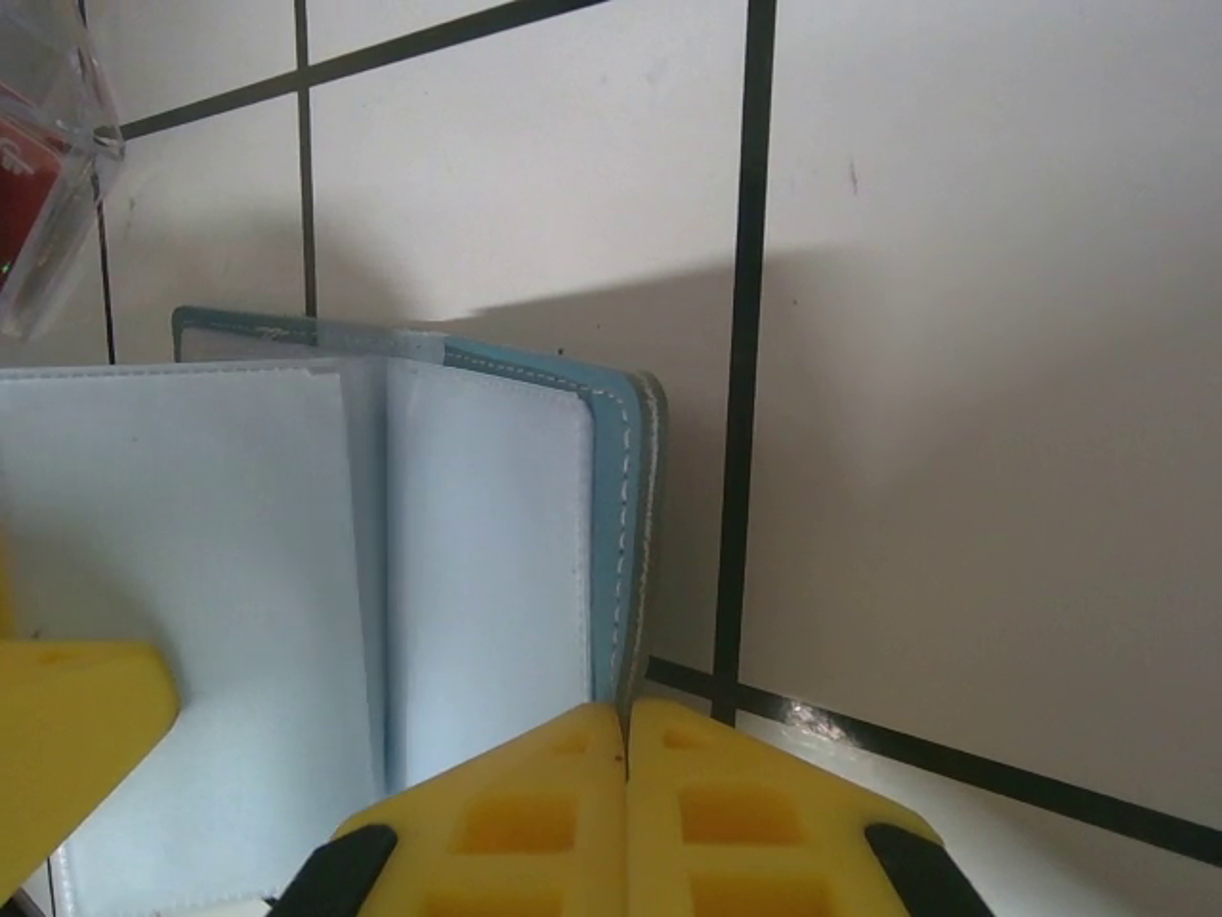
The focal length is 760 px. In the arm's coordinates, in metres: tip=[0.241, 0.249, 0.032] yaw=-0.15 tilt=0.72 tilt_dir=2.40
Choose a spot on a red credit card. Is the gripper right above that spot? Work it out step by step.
Red credit card: pixel (27, 161)
Spot straight below the gripper: (714, 689)
Error right in the image: about -0.192 m
Error up in the image: about 0.110 m
Image right, in the arm's axes = (cos(yaw), sin(yaw)) = (cos(-0.15), sin(-0.15)) = (0.989, -0.149)
Image up, in the arm's axes = (-sin(yaw), cos(yaw)) = (0.149, 0.989)
Move = error right * image right + error up * image up = -0.192 * (0.989, -0.149) + 0.110 * (0.149, 0.989) = (-0.173, 0.137) m
New position = tip + move = (0.241, 0.249) + (-0.173, 0.137) = (0.068, 0.386) m
Length of the move = sqrt((-0.173)^2 + 0.137^2) = 0.221 m
Lined up (within 0.02 m)? 0.221 >= 0.02, so no
